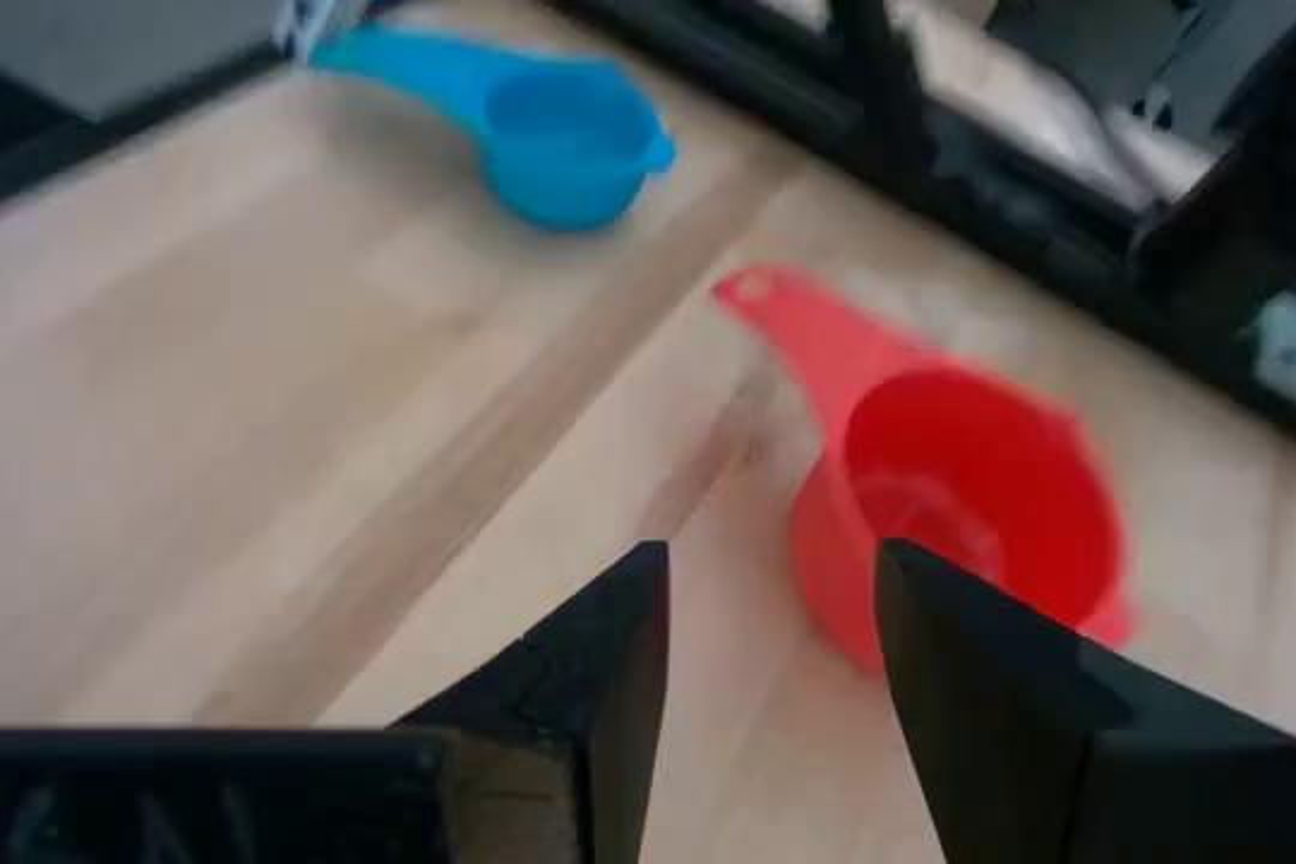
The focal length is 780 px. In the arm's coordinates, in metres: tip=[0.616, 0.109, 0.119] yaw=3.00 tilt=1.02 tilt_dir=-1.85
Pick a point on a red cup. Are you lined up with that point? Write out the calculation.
Red cup: at (956, 519)
Spot straight below the gripper: (638, 770)
Error right in the picture: about 0.099 m
Error up in the picture: about 0.080 m
Picture right, in the arm's axes = (cos(yaw), sin(yaw)) = (cos(3.00), sin(3.00)) = (-0.990, 0.141)
Picture up, in the arm's axes = (-sin(yaw), cos(yaw)) = (-0.141, -0.990)
Move = error right * picture right + error up * picture up = 0.099 * (-0.990, 0.141) + 0.080 * (-0.141, -0.990) = (-0.109, -0.065) m
New position = tip + move = (0.616, 0.109) + (-0.109, -0.065) = (0.507, 0.044) m
Distance to move = sqrt((-0.109)^2 + (-0.065)^2) = 0.127 m
Lined up (within 0.02 m)? 0.127 >= 0.02, so no
